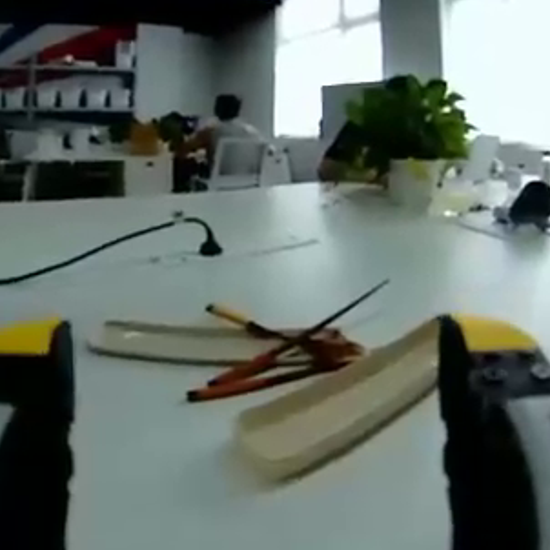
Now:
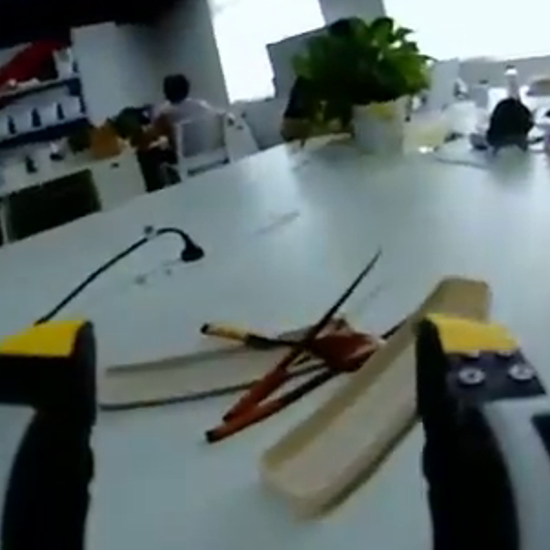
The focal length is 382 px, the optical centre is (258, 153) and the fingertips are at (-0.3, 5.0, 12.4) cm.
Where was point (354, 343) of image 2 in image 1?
[344, 350]
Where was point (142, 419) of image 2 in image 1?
[131, 369]
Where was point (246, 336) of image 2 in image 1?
[248, 322]
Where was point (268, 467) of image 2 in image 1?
[243, 430]
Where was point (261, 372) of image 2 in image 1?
[253, 354]
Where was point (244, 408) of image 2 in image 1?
[230, 380]
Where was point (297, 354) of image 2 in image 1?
[289, 347]
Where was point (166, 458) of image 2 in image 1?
[145, 405]
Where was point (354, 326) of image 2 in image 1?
[348, 337]
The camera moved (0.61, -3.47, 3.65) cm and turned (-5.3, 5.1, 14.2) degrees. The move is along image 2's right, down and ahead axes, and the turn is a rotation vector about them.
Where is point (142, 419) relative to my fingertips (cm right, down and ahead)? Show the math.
Same point in image 1: (131, 369)
Lens distortion: too large to triangulate
Depth by eye ≈ 24.0 cm
Right of the camera ≈ -9.3 cm
Down from the camera ≈ 21.4 cm
From the fingertips = (right, down, depth) − fingertips = (-9.3, 21.4, 24.0) − (-0.3, 5.0, 12.4) = (-9.0, 16.4, 11.6) cm
If I closed now, would that point be between the fingertips? no
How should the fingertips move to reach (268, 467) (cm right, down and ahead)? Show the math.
Same point in image 1: (243, 430)
Lens distortion: too large to triangulate
Depth by eye ≈ 17.5 cm
Right of the camera ≈ 0.6 cm
Down from the camera ≈ 19.3 cm
From the fingertips = (right, down, depth) − fingertips = (0.6, 19.3, 17.5) − (-0.3, 5.0, 12.4) = (0.9, 14.3, 5.1) cm
If I closed now, would that point be between the fingertips? no
